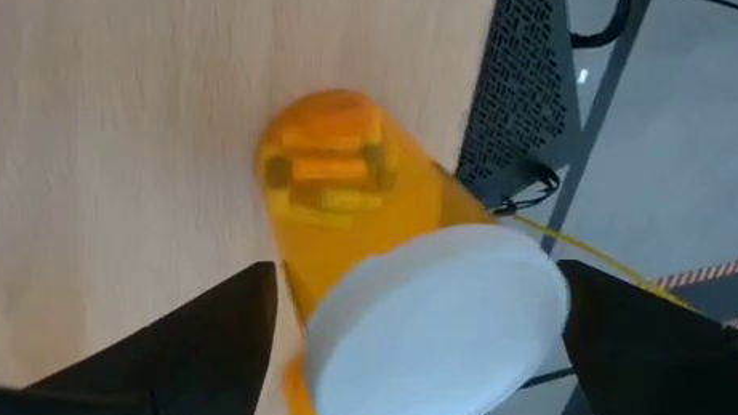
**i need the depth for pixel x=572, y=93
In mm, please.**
728

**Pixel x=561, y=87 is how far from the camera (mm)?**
716

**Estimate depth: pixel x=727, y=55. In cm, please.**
162.0

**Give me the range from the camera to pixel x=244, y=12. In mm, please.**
102

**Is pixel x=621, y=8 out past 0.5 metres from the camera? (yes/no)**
Yes.

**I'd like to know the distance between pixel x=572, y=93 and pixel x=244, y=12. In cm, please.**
71.1

